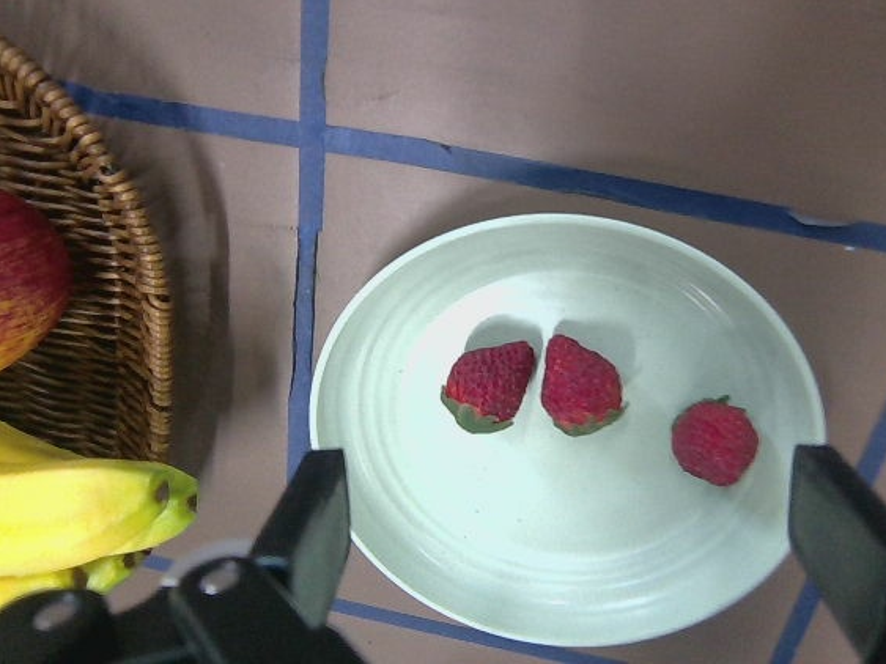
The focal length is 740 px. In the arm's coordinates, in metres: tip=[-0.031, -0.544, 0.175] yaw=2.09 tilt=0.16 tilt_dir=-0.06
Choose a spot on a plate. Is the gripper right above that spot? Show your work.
Plate: pixel (538, 534)
Spot straight below the gripper: (581, 279)
Gap right in the image ≈ -0.018 m
Gap up in the image ≈ -0.124 m
Image right, in the arm's axes = (cos(yaw), sin(yaw)) = (cos(2.09), sin(2.09)) = (-0.496, 0.868)
Image up, in the arm's axes = (-sin(yaw), cos(yaw)) = (-0.868, -0.496)
Move = gap right * image right + gap up * image up = -0.018 * (-0.496, 0.868) + (-0.124) * (-0.868, -0.496) = (0.117, 0.046) m
New position = tip + move = (-0.031, -0.544) + (0.117, 0.046) = (0.086, -0.498) m
Length of the move = sqrt(0.117^2 + 0.046^2) = 0.126 m
Lined up (within 0.02 m)? 0.126 >= 0.02, so no
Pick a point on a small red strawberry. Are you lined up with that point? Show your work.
Small red strawberry: pixel (490, 376)
Spot straight below the gripper: (581, 279)
Gap right in the image ≈ -0.032 m
Gap up in the image ≈ -0.031 m
Image right, in the arm's axes = (cos(yaw), sin(yaw)) = (cos(2.09), sin(2.09)) = (-0.496, 0.868)
Image up, in the arm's axes = (-sin(yaw), cos(yaw)) = (-0.868, -0.496)
Move = gap right * image right + gap up * image up = -0.032 * (-0.496, 0.868) + (-0.031) * (-0.868, -0.496) = (0.043, -0.012) m
New position = tip + move = (-0.031, -0.544) + (0.043, -0.012) = (0.012, -0.556) m
Length of the move = sqrt(0.043^2 + (-0.012)^2) = 0.045 m
Lined up (within 0.02 m)? 0.045 >= 0.02, so no
